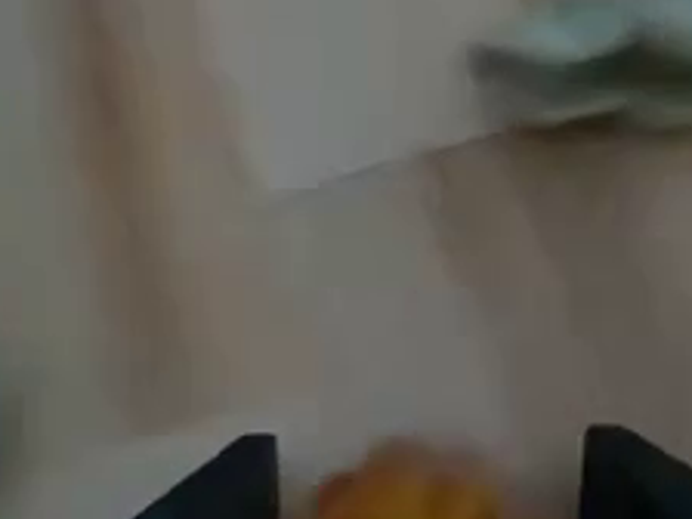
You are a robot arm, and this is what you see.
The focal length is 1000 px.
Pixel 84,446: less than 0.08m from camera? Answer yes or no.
no
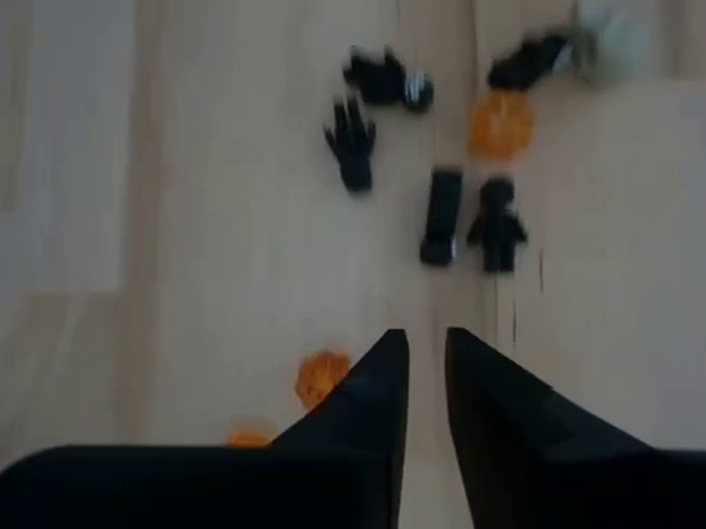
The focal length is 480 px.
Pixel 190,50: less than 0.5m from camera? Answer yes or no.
yes
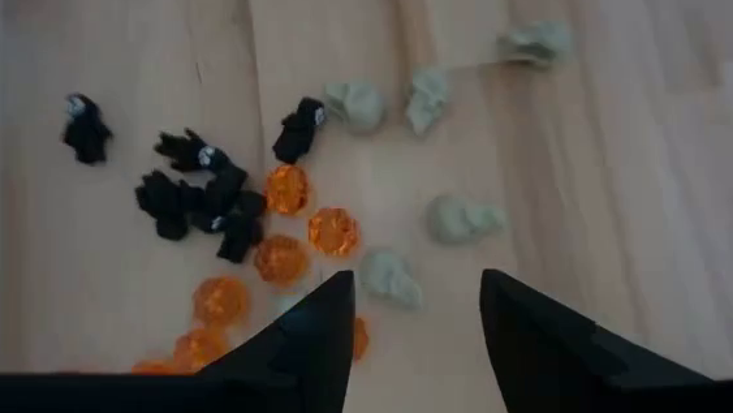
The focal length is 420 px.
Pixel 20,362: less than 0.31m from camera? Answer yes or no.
yes
